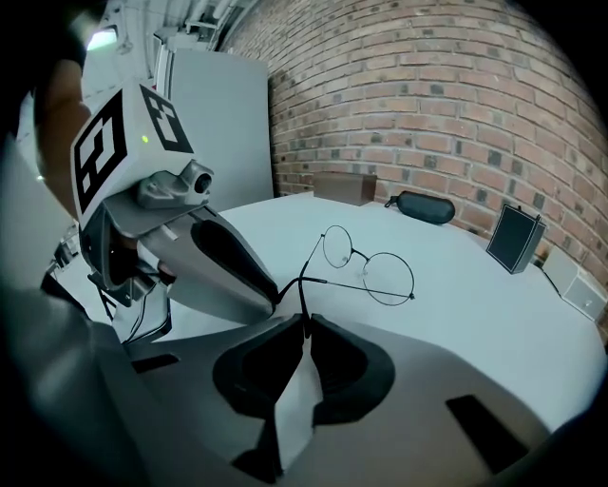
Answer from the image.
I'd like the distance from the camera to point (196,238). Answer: 8.4 cm
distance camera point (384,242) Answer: 24.9 cm
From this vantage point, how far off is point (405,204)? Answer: 35.2 cm
